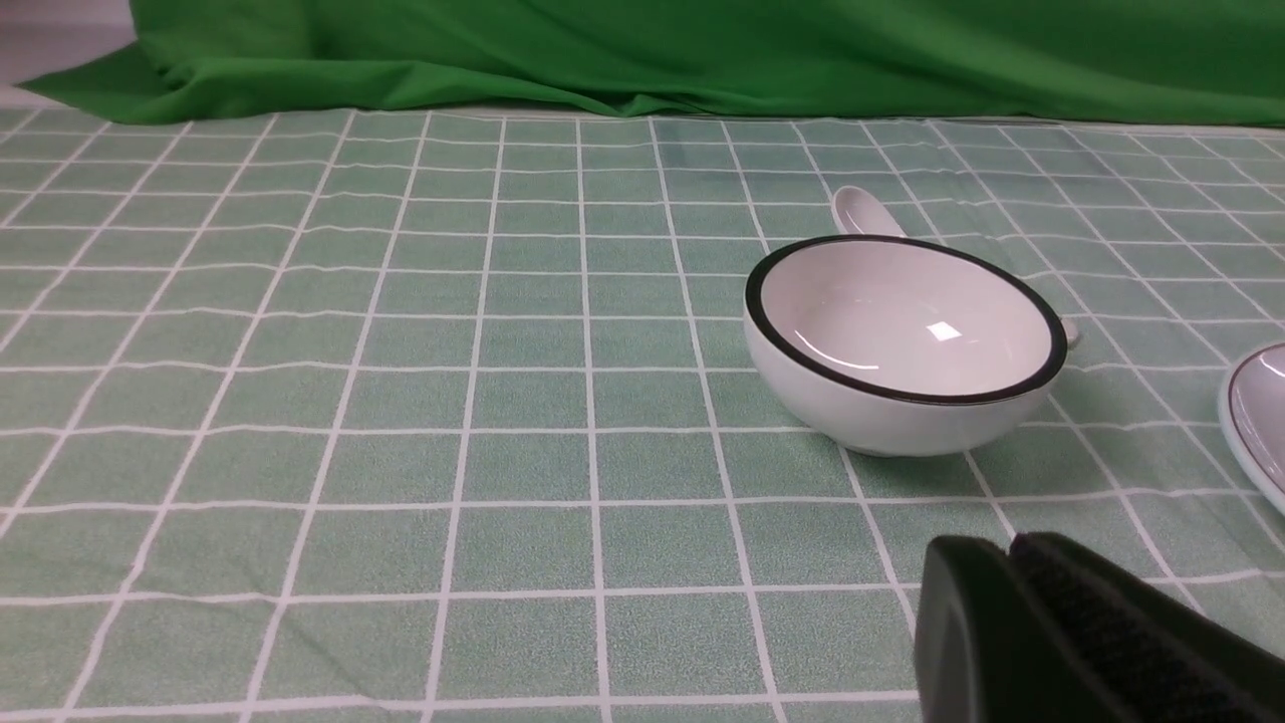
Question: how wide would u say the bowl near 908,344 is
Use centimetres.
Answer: 11.3

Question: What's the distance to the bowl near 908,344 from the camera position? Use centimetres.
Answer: 36.3

